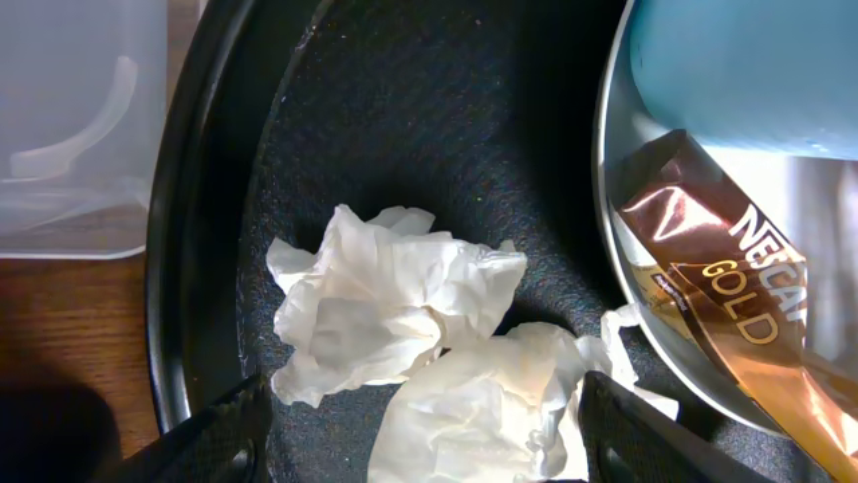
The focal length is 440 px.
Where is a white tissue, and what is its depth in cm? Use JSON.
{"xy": [400, 293], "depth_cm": 9.9}
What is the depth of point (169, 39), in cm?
11.3
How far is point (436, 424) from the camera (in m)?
0.097
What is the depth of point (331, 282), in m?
0.099
